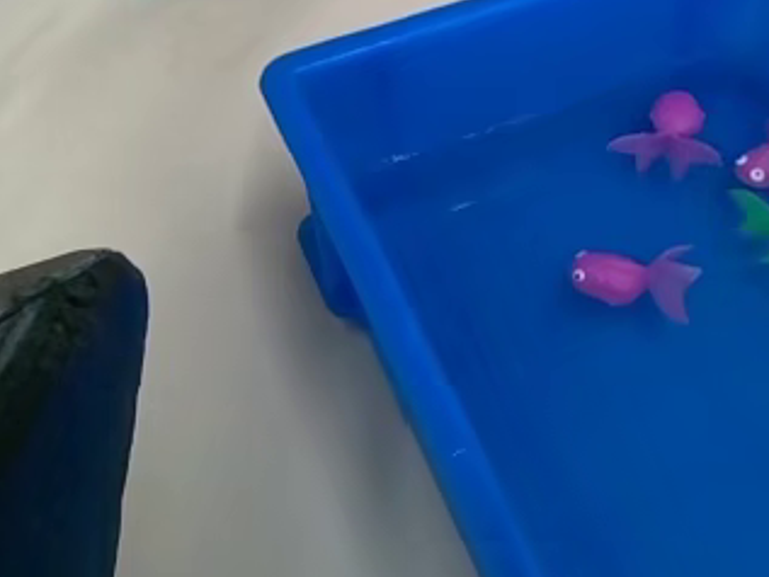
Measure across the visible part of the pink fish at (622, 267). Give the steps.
Real size ≈ 3.9 cm
Edge pixels: (575, 255), (690, 285)
Size in the image = √((690 - 575)² + (285 - 255)²) = 119 px
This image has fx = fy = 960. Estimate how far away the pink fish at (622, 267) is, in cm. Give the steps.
Depth = focal length · real size / size in the image = 960 · 3.9 / 119 = 31.5 cm
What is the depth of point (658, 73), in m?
0.334
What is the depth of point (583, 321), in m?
0.297
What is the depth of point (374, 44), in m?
0.285
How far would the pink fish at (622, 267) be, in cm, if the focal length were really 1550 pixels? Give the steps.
Depth = focal length · real size / size in the image = 1550 · 3.9 / 119 = 50.8 cm
